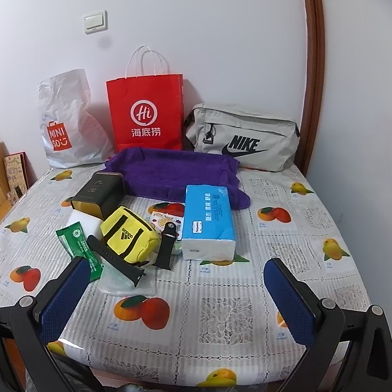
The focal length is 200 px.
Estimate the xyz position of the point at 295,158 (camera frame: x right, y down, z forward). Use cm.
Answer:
(42.9, -15.9, 79.9)

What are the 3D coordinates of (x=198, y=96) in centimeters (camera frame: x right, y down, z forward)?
(1.3, -35.5, 67.4)

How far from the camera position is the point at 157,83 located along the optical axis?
0.53 meters

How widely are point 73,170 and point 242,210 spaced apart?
21.70 inches

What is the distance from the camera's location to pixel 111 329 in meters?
0.23

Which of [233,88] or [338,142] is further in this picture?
[233,88]

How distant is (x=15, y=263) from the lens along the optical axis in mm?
282

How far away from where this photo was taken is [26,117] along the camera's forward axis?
63.1cm

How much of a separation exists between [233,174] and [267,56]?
1.585 feet

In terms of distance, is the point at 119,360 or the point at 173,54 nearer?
the point at 119,360

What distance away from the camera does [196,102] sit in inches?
27.03

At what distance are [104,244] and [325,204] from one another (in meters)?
0.73

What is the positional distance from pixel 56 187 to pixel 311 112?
94.2cm

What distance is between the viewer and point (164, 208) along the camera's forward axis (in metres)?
0.46

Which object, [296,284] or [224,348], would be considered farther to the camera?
[224,348]

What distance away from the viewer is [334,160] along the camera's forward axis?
594mm

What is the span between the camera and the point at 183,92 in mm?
663
